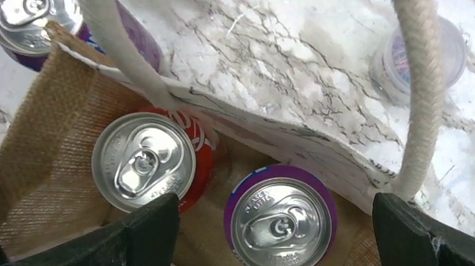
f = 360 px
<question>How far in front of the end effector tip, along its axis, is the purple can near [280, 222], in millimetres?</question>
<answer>15 millimetres</answer>
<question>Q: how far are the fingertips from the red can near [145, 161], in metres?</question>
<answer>0.081 metres</answer>
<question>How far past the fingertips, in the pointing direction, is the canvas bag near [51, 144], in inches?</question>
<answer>1.1 inches</answer>
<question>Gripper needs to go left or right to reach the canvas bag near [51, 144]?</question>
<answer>left</answer>
